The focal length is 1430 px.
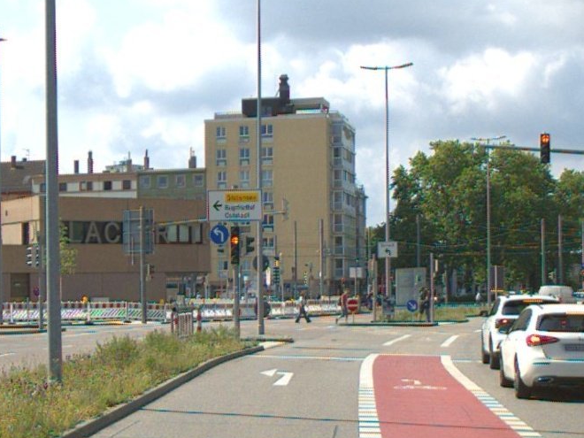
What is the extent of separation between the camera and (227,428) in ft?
54.8

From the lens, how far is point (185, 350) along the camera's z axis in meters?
31.5

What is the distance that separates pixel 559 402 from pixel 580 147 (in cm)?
2171

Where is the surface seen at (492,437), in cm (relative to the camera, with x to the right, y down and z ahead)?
(223, 234, 1617)

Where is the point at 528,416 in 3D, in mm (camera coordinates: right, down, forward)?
(3116, 2485, 19123)

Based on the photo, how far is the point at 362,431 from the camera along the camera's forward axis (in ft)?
54.7

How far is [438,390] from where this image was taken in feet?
77.7

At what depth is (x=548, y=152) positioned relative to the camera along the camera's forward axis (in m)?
41.9

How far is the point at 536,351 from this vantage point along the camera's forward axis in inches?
883

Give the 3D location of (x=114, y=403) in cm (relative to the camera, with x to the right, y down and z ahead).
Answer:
(-233, 231, 1863)

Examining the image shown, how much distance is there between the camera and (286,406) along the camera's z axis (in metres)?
19.9

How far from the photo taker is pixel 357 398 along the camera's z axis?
21.7 metres

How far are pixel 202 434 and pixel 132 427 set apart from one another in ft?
3.38

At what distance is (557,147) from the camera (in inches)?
1659
